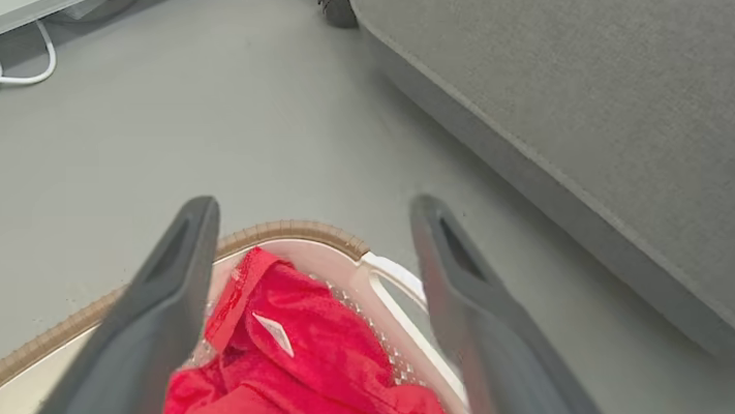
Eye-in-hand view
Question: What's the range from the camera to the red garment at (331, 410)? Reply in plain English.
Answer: 33.0 cm or so.

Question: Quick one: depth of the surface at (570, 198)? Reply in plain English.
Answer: I'd estimate 41.8 cm.

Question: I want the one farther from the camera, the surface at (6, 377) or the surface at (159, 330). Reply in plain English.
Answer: Looks like the surface at (6, 377).

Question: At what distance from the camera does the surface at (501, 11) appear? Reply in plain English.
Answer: 36.7 cm or so.

